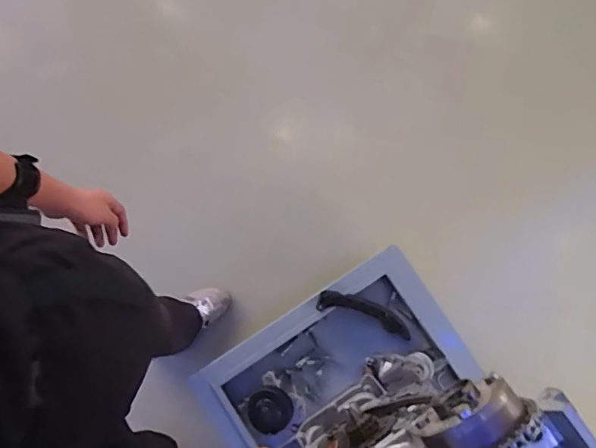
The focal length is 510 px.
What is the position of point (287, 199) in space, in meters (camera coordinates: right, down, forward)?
(-0.040, -0.096, 2.011)

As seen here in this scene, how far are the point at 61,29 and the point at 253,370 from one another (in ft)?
4.286

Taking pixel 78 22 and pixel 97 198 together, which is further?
pixel 78 22

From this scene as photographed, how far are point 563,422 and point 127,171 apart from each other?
1691mm

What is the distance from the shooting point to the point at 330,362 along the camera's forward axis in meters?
1.264

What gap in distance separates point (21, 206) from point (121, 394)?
26.1cm

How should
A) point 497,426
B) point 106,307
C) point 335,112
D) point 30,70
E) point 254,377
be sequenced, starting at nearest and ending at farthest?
point 497,426 → point 106,307 → point 254,377 → point 30,70 → point 335,112

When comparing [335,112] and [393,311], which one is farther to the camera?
[335,112]

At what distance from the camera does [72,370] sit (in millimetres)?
473

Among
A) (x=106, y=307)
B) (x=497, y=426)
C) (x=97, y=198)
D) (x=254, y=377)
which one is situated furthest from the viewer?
(x=254, y=377)

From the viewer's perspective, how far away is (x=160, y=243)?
1.864 m

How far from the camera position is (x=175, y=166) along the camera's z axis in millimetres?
1901

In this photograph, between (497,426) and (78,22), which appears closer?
(497,426)

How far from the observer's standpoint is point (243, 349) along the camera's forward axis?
127.8 cm

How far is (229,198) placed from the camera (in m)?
1.942

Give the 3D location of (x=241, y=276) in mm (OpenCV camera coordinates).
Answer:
(-212, 195, 1930)

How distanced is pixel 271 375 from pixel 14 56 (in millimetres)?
1339

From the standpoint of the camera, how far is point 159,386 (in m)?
1.240

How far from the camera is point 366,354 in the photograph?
1.263 m

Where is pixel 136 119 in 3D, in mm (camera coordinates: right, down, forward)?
(-570, -369, 1816)

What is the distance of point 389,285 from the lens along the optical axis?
4.237 feet

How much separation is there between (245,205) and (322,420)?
1173mm

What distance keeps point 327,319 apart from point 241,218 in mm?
748
